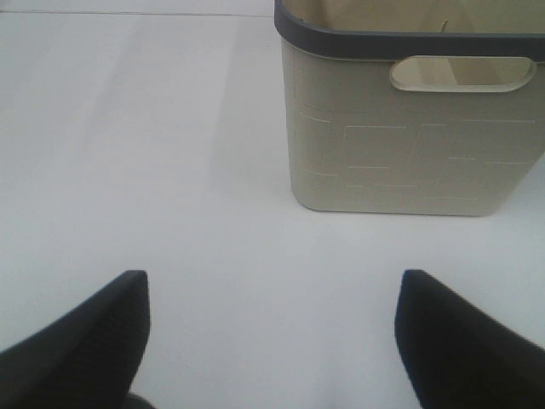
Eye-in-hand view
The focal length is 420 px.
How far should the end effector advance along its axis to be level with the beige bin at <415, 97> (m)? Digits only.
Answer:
0.203
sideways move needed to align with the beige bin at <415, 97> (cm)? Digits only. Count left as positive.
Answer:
-10.5
